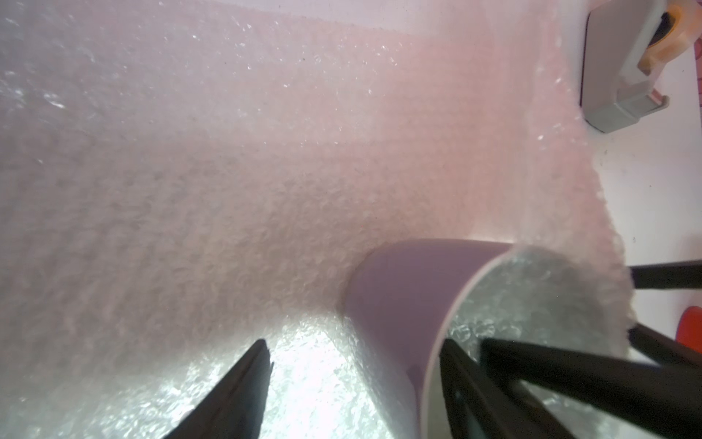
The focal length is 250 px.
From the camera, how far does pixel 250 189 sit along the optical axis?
0.419 ft

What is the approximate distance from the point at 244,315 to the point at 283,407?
5.2cm

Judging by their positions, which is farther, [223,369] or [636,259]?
[636,259]

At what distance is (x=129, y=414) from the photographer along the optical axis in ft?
0.352

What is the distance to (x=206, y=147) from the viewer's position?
121mm

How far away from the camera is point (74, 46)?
0.104 m

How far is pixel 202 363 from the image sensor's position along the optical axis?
118 millimetres

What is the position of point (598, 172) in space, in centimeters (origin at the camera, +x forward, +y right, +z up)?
(24.4, 24.7, 4.1)

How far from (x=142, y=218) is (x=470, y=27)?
9.54 inches

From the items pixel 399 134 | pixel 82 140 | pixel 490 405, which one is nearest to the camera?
pixel 490 405

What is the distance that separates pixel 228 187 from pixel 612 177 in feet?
1.176

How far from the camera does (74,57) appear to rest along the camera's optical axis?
10.4 cm

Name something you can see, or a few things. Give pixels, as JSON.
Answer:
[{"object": "lavender mug", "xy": [398, 296]}]

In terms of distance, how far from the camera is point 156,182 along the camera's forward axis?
0.113 meters

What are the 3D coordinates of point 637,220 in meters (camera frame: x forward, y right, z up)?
(0.268, 0.314, -0.004)

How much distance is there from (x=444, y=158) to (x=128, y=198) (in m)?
0.179

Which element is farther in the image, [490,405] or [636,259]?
[636,259]

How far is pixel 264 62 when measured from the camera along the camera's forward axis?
0.430 feet
